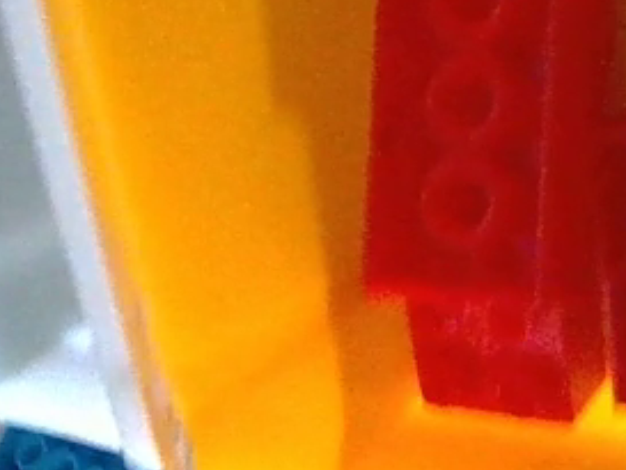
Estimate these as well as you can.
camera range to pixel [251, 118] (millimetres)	145
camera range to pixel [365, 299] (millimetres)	171
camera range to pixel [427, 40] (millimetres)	142
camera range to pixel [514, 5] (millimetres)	132
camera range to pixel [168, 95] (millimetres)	132
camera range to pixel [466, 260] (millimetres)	141
